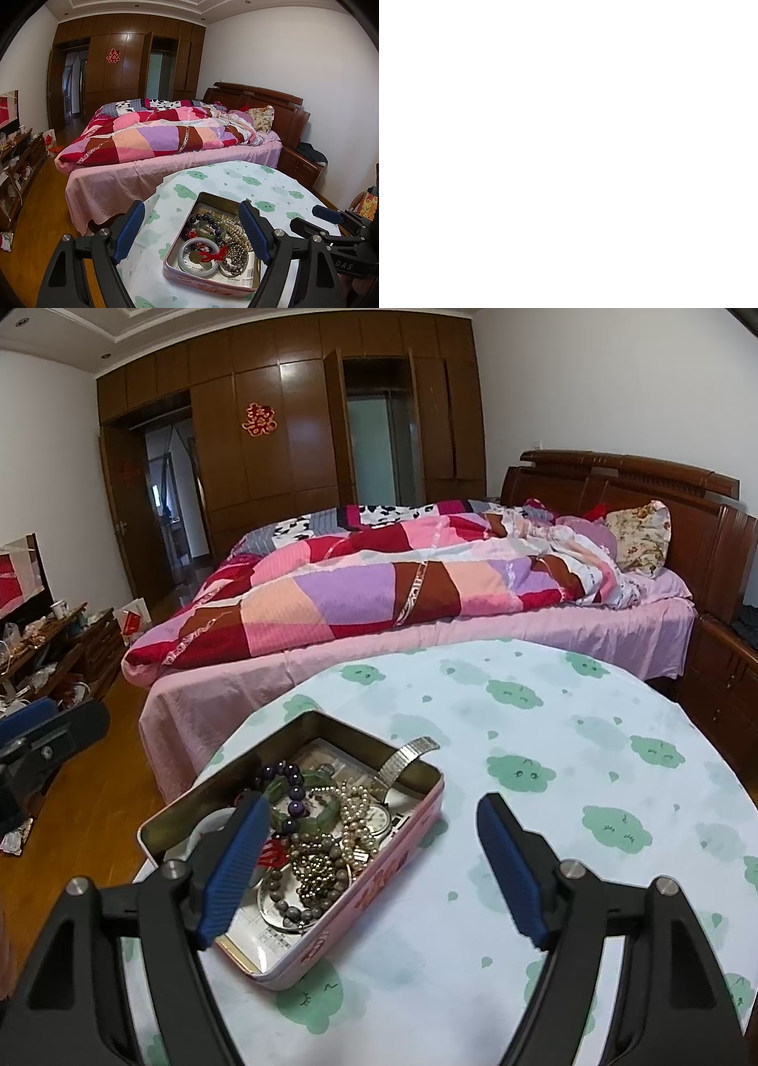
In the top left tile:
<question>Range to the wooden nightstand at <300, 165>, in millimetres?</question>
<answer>about 1212 mm</answer>
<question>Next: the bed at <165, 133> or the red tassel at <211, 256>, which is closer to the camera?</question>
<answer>the red tassel</answer>
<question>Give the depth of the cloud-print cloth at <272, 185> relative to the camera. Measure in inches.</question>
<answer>about 18.1 in</answer>
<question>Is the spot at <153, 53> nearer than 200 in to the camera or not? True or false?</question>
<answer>true</answer>
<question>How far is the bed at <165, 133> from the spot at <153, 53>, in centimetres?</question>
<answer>about 353.3 cm</answer>
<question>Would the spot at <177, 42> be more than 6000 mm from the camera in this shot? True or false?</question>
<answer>false</answer>
